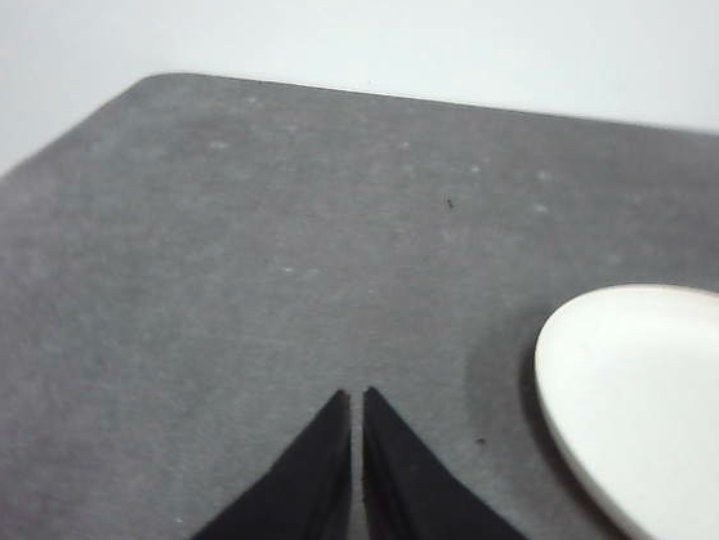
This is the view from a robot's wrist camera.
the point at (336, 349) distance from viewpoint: 313 mm
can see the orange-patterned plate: no
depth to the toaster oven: not found
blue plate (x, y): no blue plate in this image
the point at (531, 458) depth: 267 mm
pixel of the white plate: (664, 407)
